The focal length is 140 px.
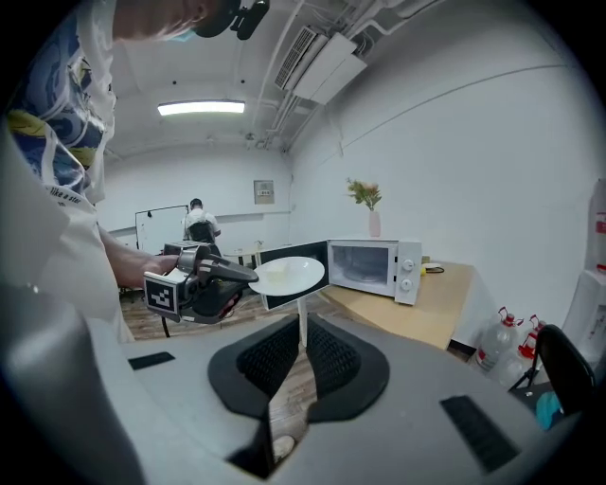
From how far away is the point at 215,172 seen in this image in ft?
8.469

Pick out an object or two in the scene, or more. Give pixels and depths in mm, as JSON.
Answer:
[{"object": "microwave", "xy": [375, 268], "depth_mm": 596}, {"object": "plate", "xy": [290, 274], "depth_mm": 283}]

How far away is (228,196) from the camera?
108.54 inches

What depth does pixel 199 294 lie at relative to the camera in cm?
20.0

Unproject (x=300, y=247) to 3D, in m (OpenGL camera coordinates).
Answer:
(-0.011, -0.027, -0.610)

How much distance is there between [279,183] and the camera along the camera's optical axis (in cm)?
326.2

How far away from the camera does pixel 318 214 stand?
97.46 inches

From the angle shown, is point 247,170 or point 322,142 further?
point 247,170

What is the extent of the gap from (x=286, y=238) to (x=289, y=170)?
1.704 m

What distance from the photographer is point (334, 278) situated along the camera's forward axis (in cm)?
71.6

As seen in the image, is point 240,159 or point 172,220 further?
point 240,159

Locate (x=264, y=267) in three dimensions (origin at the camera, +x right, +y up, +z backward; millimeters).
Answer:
(-79, -54, -284)

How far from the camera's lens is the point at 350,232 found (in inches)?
73.01

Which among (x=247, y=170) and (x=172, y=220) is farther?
(x=247, y=170)

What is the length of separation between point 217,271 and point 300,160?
10.311 ft

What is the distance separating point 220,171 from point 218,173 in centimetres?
5.8

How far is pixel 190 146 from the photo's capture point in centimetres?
225.4

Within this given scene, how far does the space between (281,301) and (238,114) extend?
10.073ft
